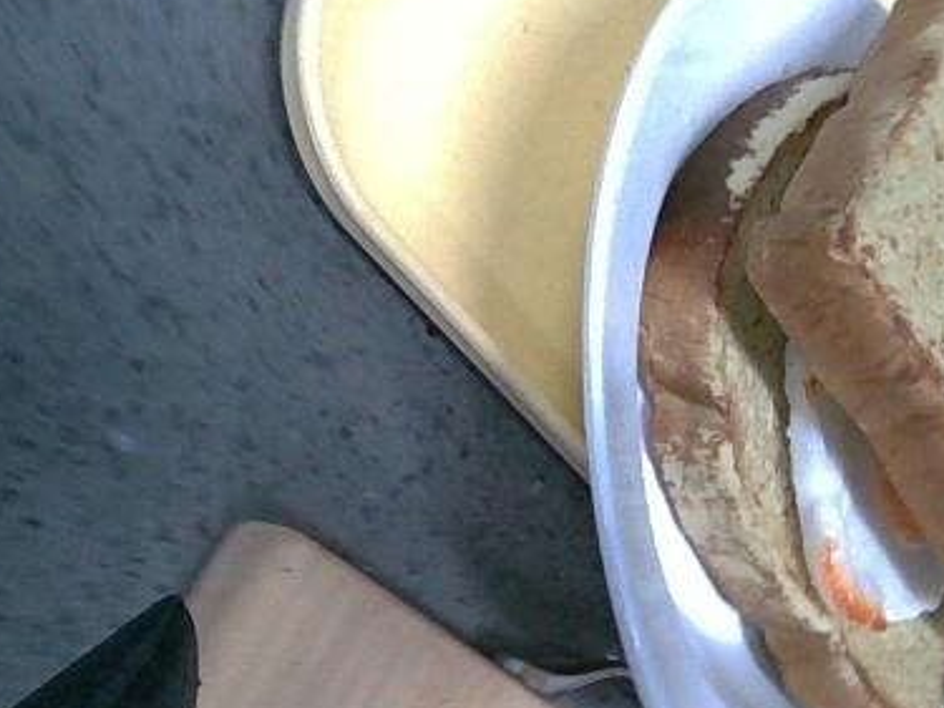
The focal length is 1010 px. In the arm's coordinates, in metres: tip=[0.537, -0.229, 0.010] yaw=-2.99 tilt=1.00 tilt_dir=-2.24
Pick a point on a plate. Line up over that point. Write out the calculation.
Plate: pixel (766, 13)
Where the gripper would land: (225, 602)
Gap right in the image ≈ 0.086 m
Gap up in the image ≈ 0.112 m
Image right, in the arm's axes = (cos(yaw), sin(yaw)) = (cos(-2.99), sin(-2.99)) = (-0.989, -0.151)
Image up, in the arm's axes = (-sin(yaw), cos(yaw)) = (0.151, -0.989)
Move = gap right × image right + gap up × image up = 0.086 × (-0.989, -0.151) + 0.112 × (0.151, -0.989) = (-0.068, -0.124) m
Target = tip + move = (0.537, -0.229) + (-0.068, -0.124) = (0.469, -0.353) m
Length of the move = √((-0.068)² + (-0.124)²) = 0.141 m
Already lined up (within 0.02 m)? 0.141 ≥ 0.02, so no
